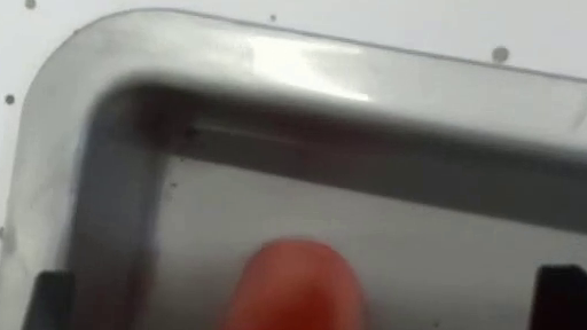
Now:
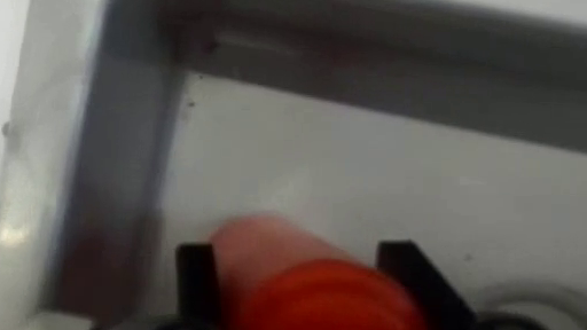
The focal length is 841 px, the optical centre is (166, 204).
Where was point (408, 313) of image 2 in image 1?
moved
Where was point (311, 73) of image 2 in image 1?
[283, 156]
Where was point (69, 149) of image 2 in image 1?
[58, 251]
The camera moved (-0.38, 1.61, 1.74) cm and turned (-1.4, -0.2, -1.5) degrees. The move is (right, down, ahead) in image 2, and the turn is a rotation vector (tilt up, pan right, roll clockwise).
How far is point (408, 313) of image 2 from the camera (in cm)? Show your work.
Same point in image 1: it moved, so can't triangulate
Estimated depth ≈ 13.5 cm
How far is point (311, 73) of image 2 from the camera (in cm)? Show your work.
Same point in image 1: (283, 156)
Lens distortion: small
Corrected for the turn = (283, 156) rotated by (1.4, 0.2, 1.5) degrees = (288, 138)
Disparity in y = 138 - 73 = 65 px
Pixels from centre = 138 - 204 = -66 px
Depth = (focal length × move down - pixels from centre × move ahead) / disparity = (841 × 1.61 - (-66) × 1.74) / 65 = (1354.01 - (-114.84)) / 65 = 1468.85 / 65 = 22.6 cm
